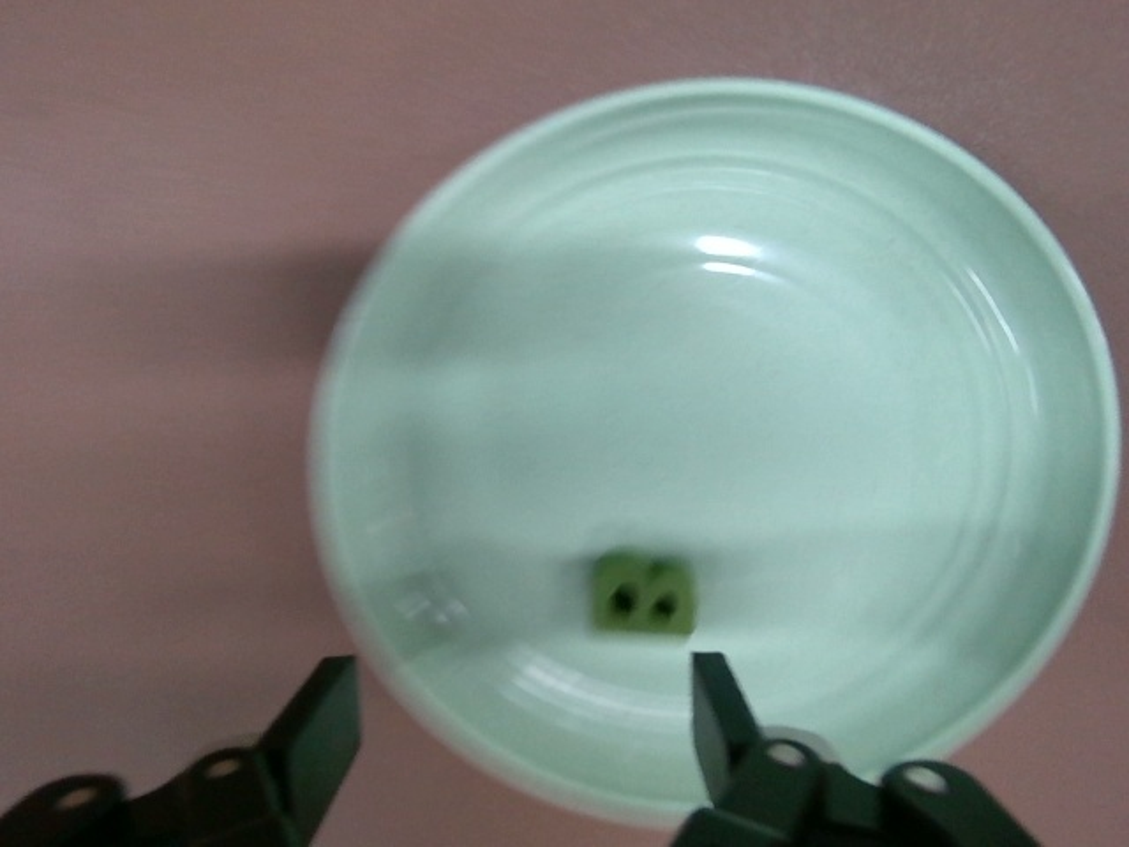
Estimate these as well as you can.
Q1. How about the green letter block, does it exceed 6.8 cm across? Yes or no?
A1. no

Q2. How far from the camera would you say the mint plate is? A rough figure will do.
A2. 18 cm

